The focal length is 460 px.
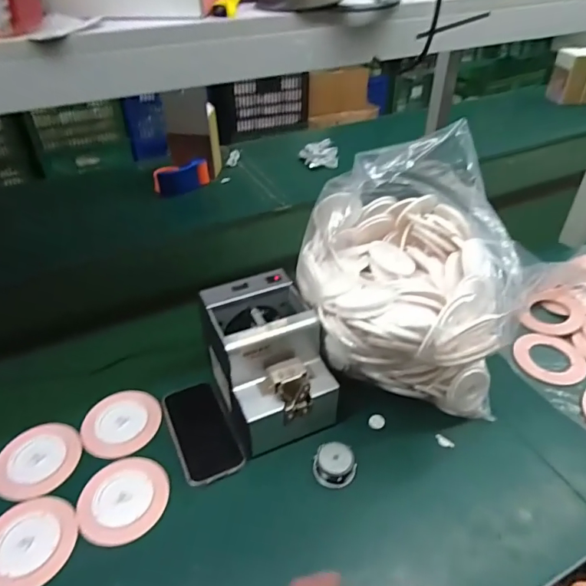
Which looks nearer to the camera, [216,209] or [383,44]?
[383,44]

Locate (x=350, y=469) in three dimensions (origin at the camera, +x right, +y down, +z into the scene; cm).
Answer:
(6.8, 21.1, 54.5)

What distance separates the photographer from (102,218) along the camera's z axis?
1.19m

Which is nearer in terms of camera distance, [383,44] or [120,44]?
[120,44]

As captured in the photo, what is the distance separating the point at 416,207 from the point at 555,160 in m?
0.85

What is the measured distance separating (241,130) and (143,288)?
151.2 cm

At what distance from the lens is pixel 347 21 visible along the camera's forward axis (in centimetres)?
49.8

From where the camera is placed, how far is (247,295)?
61.2 centimetres

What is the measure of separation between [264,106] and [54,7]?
80.36 inches

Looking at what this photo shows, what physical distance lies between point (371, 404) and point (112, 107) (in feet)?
7.11

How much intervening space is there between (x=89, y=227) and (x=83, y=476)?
750mm

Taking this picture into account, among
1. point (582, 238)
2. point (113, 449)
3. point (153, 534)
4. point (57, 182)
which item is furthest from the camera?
point (57, 182)

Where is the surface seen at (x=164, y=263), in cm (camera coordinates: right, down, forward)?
(-31.1, -7.1, 110.6)

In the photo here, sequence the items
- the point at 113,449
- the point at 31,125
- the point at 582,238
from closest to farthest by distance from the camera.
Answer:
the point at 113,449
the point at 582,238
the point at 31,125

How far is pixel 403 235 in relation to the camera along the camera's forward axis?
2.135ft

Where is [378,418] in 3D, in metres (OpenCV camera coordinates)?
(0.116, 0.170, 0.618)

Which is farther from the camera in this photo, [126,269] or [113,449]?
[126,269]

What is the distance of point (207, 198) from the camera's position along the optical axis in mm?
1178

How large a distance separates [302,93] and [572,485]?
2.30 meters

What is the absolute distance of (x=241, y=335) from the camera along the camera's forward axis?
0.54 meters

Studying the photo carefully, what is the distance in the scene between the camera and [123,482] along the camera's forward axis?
1.792ft

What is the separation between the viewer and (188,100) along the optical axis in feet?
3.63

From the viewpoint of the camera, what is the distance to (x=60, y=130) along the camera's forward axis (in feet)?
7.32
